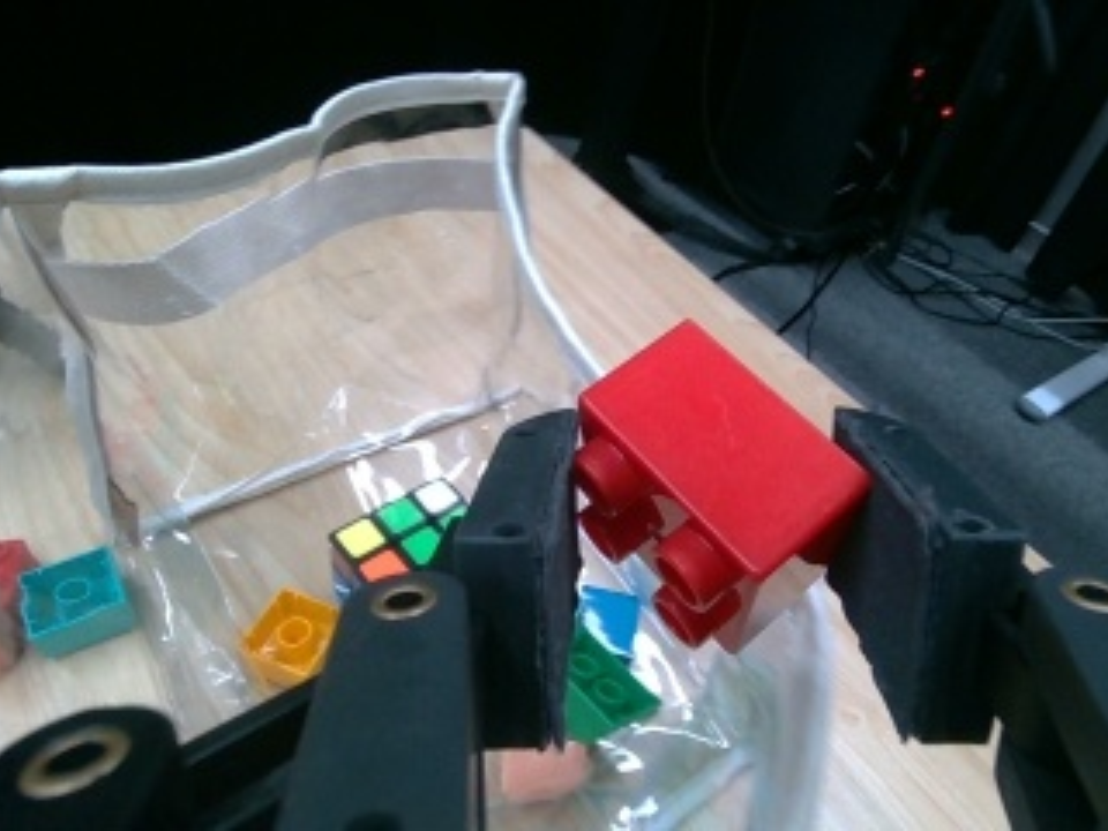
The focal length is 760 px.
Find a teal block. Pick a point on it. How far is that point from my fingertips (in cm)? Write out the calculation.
Where the fingertips would meet: pixel (702, 460), depth ≈ 11.2 cm
Teal block: pixel (74, 600), depth ≈ 30.1 cm
Forward = object depth − fingertip depth = 30.1 − 11.2 = 18.9 cm
Right of the fingertips ≈ -23.8 cm
Down from the fingertips ≈ 6.8 cm
Distance = √(forward² + right² + down²) = √(18.9² + (-23.8)² + 6.8²) = 31.1 cm
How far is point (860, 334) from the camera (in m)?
1.721
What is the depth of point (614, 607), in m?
0.337
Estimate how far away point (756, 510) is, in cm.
7.6
